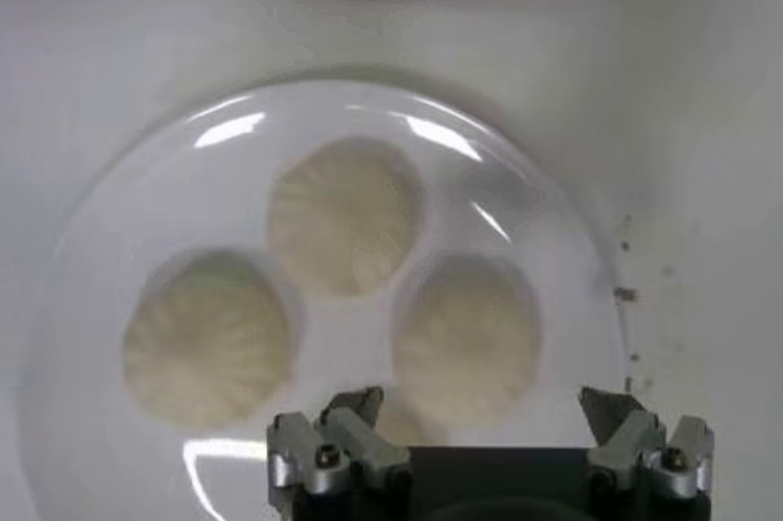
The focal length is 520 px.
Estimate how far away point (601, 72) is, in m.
0.31
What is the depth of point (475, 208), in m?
0.29
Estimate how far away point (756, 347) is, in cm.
31.2
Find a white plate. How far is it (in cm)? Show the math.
Location: (149, 489)
Endpoints: (20, 419), (570, 209)
Apparent size = √((570 − 20)² + (419 − 209)²) = 589 px
Physical size ≈ 31.0 cm
Distance = focal length × physical size / apparent size = 520 × 31.0 / 589 = 27.4 cm
